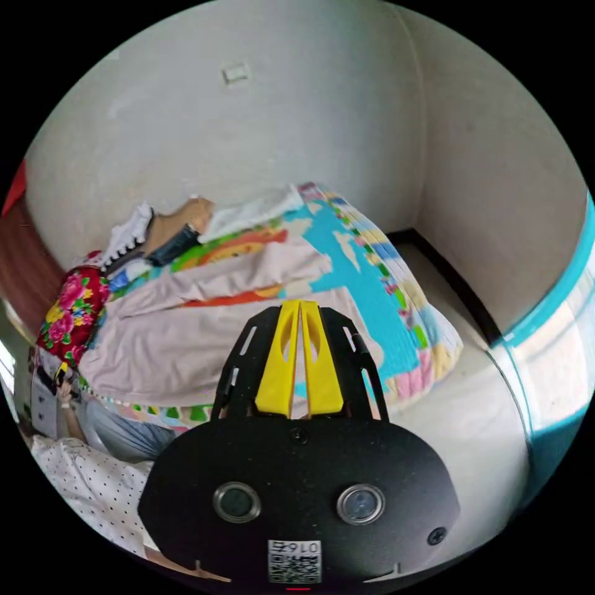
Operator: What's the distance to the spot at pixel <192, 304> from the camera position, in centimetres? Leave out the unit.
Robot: 59.7
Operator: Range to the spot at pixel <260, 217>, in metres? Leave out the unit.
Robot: 0.846
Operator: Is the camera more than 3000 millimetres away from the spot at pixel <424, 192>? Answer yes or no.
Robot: no
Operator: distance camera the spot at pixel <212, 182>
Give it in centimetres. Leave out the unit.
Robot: 103.5
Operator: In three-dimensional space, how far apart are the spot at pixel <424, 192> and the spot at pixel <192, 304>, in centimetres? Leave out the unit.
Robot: 213.6
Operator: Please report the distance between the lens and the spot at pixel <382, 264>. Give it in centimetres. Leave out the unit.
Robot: 50.3
